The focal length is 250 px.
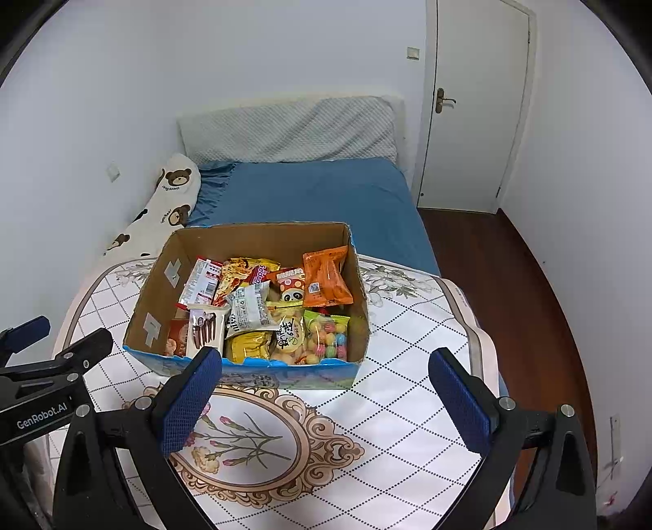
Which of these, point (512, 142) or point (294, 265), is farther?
point (512, 142)

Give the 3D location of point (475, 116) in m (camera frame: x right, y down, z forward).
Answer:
(1.131, -1.197, 1.337)

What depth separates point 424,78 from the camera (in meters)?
1.192

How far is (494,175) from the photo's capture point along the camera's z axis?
1696 millimetres

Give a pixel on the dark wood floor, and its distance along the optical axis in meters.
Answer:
(509, 294), 1.379 meters

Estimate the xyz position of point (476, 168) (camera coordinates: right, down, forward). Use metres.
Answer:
(1.269, -0.901, 1.675)

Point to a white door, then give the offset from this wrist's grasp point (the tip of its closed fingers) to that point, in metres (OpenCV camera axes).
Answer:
[477, 106], offset (1.130, -1.290, 1.144)

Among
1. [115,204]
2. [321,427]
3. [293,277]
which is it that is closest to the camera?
[321,427]

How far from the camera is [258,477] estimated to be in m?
0.266

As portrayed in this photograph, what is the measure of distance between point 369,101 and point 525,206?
1526 millimetres

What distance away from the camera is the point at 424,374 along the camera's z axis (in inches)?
13.80

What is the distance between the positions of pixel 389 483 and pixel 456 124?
2039 mm

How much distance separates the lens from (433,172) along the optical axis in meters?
1.753

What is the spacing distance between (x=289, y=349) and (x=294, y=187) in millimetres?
1175

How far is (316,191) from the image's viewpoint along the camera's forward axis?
1318 mm

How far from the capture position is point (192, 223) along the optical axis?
1.200m

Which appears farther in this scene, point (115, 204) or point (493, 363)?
point (115, 204)

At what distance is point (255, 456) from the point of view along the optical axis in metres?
0.285

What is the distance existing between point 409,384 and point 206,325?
325mm
